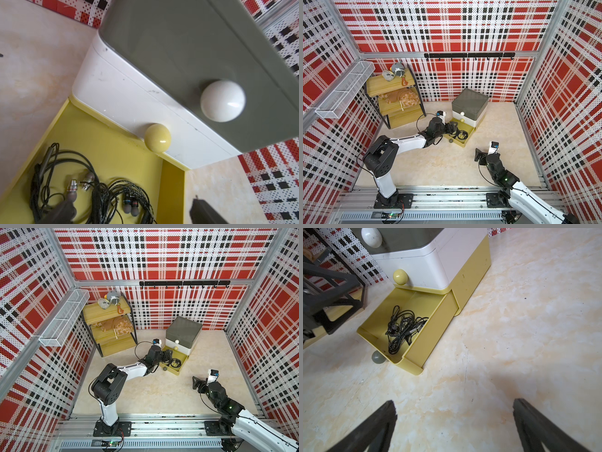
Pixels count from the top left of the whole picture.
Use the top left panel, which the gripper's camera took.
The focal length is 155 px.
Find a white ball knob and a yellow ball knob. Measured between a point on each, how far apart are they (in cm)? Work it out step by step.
White ball knob: pixel (222, 101), depth ≈ 10.8 cm
Yellow ball knob: pixel (158, 137), depth ≈ 15.5 cm
Offset in the image plane ≈ 4.7 cm
Depth offset = 15.5 - 10.8 = 4.7 cm
Straight-line distance = √(offset in the image plane² + depth offset²) = √(4.7² + 4.7²) = 6.6 cm
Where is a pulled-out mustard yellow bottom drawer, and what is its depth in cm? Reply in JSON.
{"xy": [171, 199], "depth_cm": 23.1}
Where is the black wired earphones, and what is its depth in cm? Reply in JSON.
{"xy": [111, 211], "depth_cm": 19.9}
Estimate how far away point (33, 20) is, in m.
0.274
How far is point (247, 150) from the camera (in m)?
0.171
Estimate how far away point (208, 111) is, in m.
0.116
